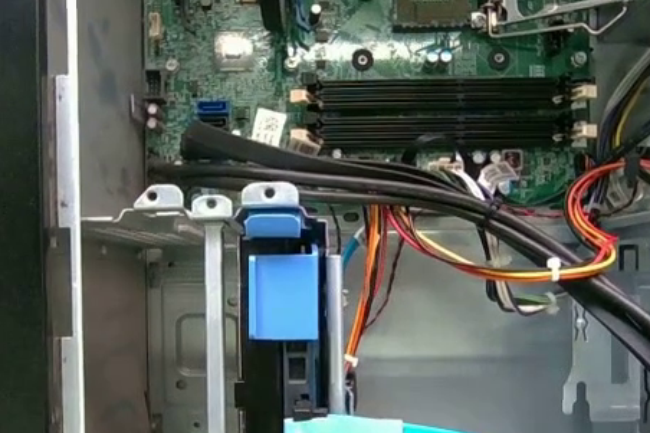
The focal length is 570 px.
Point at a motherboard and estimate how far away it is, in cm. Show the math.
Location: (334, 48)
Opposite edges: (145, 72), (590, 72)
Size in the image = 590 - 145 = 445 px
True size ≈ 24.3 cm
Distance = focal length × true size / size in the image = 570 × 24.3 / 445 = 31.1 cm
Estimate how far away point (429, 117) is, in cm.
30.5
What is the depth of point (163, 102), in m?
0.311
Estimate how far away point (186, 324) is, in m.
0.330
